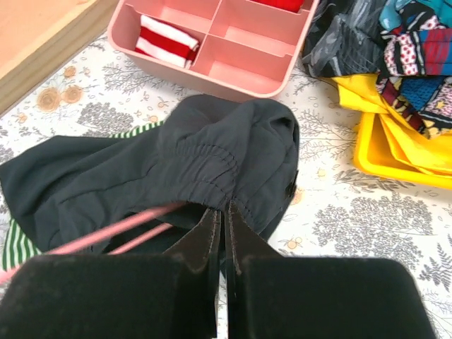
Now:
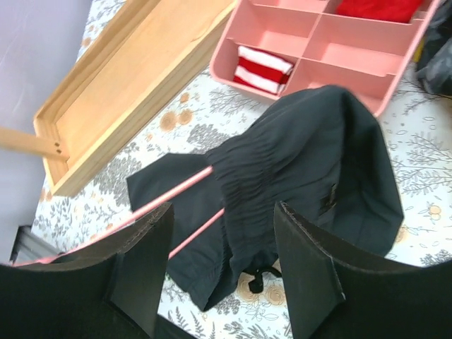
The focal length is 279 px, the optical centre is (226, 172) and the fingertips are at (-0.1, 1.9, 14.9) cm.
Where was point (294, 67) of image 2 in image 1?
[201, 43]
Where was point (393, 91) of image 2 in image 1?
[290, 73]
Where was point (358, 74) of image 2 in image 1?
[260, 54]
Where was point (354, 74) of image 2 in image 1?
[257, 54]
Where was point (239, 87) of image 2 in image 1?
[144, 59]
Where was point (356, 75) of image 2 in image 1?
[258, 55]
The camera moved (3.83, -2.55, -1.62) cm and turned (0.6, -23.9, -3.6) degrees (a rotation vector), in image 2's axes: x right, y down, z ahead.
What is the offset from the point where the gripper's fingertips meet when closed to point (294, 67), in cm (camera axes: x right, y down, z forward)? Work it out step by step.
Match in image 1: (201, 43)
Lens distortion: small
Corrected for the turn = (201, 43) rotated by (-0.6, 23.9, 3.6) degrees = (329, 42)
Parallax in x = 329 - 294 = 35 px
Pixels from centre = 329 - 226 = 103 px
Depth = (focal length · move right - pixels from centre · move ahead) / parallax = (279 · 3.83 - 103 · (-1.62)) / 35 = (1068.57 - (-166.86)) / 35 = 1235.43 / 35 = 35.3 cm
Right of the camera ≈ 8.8 cm
Down from the camera ≈ -13.5 cm
Offset = (right, down, depth) - fingertips = (8.8, -13.5, 35.3) - (-0.1, 1.9, 14.9) = (8.9, -15.4, 20.4) cm
Between the fingers? no
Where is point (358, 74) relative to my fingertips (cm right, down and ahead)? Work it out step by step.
Match in image 1: (260, 54)
Lens distortion: small
Corrected for the turn = (260, 54) rotated by (-0.6, 23.9, 3.6) degrees = (401, 45)
Parallax in x = 401 - 358 = 43 px
Pixels from centre = 401 - 226 = 175 px
Depth = (focal length · move right - pixels from centre · move ahead) / parallax = (279 · 3.83 - 175 · (-1.62)) / 43 = (1068.57 - (-283.5)) / 43 = 1352.07 / 43 = 31.4 cm
Right of the camera ≈ 15.1 cm
Down from the camera ≈ -11.2 cm
Offset = (right, down, depth) - fingertips = (15.1, -11.2, 31.4) - (-0.1, 1.9, 14.9) = (15.2, -13.1, 16.5) cm
Between the fingers? no
